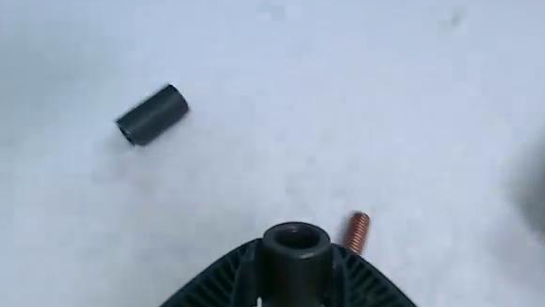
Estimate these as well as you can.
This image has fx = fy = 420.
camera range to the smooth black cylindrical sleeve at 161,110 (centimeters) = 22
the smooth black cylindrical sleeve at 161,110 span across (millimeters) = 17
